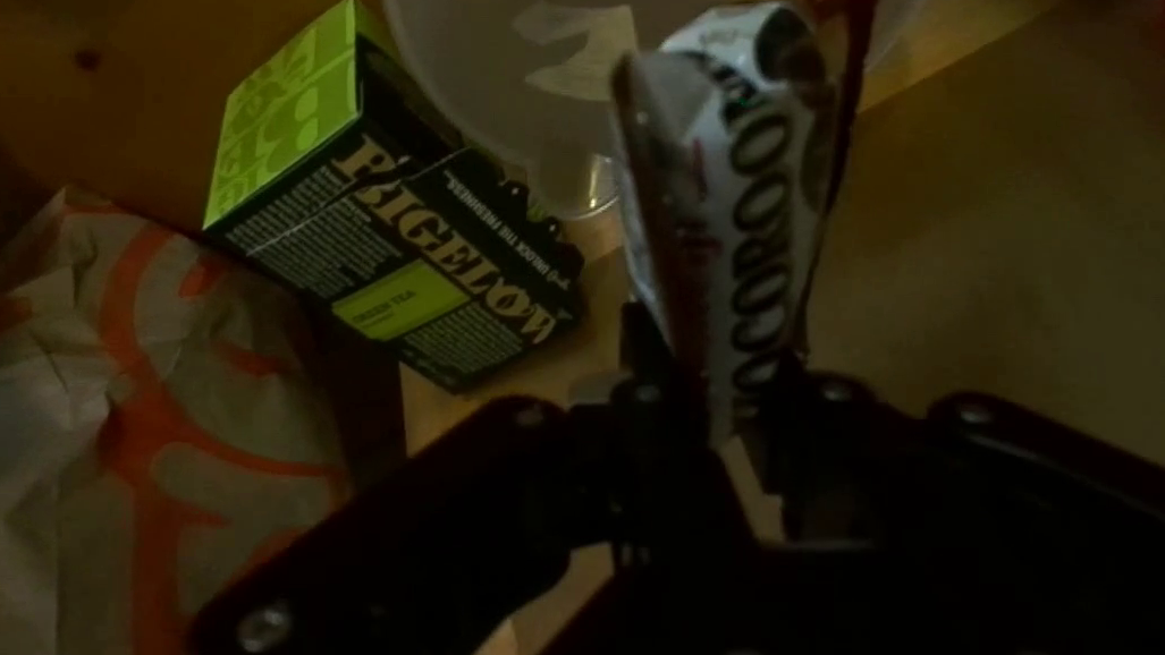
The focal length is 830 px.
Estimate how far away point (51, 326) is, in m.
0.306
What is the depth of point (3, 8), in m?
0.298
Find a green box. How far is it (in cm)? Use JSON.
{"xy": [379, 218], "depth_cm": 27.5}
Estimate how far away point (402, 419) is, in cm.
39.4
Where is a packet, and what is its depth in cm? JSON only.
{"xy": [737, 102], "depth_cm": 9.3}
